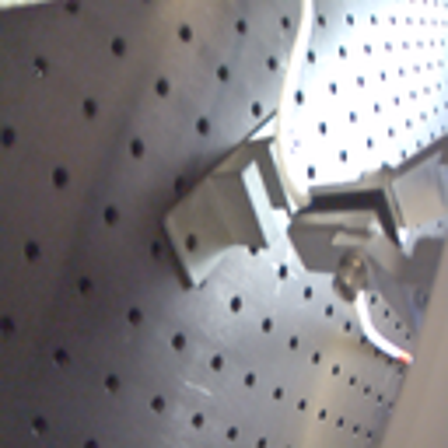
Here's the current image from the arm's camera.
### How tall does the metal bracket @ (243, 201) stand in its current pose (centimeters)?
2.8

